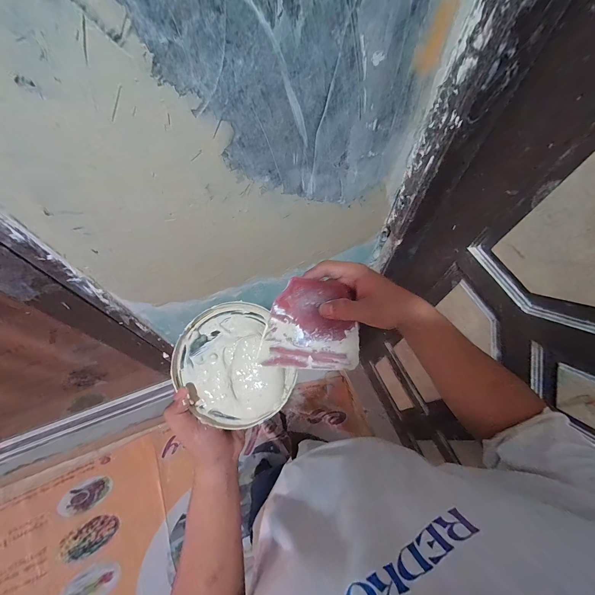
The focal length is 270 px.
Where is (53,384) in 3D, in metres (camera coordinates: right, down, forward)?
(-1.121, 0.400, 1.236)

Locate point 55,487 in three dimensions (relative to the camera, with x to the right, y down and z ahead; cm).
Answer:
(-106.2, 83.3, 118.2)

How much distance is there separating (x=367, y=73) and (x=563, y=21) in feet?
0.707

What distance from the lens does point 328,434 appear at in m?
1.309

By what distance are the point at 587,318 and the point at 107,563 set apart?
1.726 meters

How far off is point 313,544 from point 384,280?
27.4 cm

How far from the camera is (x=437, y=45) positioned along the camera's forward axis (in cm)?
32.3

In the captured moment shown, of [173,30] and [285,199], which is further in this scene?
[285,199]

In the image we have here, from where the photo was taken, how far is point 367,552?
223 millimetres

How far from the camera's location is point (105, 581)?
1054mm

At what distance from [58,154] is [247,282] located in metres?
0.375

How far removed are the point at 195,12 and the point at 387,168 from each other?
1.122ft

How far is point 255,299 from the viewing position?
2.110 feet

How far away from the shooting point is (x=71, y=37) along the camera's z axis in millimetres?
219

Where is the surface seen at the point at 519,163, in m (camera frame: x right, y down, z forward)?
(0.323, -0.194, 0.390)

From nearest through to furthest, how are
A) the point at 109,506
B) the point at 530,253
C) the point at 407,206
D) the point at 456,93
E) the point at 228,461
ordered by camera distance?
the point at 228,461 < the point at 456,93 < the point at 530,253 < the point at 407,206 < the point at 109,506

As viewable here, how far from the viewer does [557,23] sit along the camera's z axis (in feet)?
0.972

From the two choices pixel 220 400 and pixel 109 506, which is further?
pixel 109 506

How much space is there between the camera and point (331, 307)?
1.006 feet

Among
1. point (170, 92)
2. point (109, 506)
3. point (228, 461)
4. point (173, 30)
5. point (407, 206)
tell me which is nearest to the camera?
point (173, 30)

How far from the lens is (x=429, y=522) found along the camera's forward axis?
0.223 metres

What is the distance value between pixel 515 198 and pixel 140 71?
1.703 feet

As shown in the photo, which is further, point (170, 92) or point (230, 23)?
point (170, 92)
